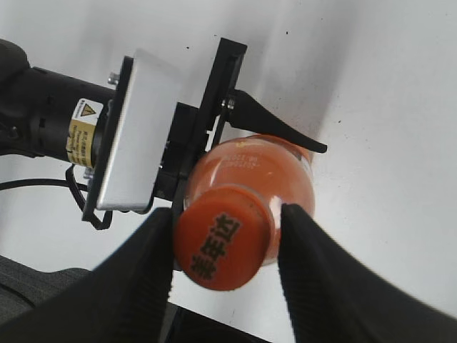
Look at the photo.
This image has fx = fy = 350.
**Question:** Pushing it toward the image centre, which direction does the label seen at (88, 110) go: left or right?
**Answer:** Right.

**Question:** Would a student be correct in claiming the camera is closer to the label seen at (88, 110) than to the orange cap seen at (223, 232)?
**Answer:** No.

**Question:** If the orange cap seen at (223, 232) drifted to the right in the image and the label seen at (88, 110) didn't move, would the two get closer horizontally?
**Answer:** No.

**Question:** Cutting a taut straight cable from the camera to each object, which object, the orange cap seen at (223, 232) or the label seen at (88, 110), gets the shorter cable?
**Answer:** The orange cap.

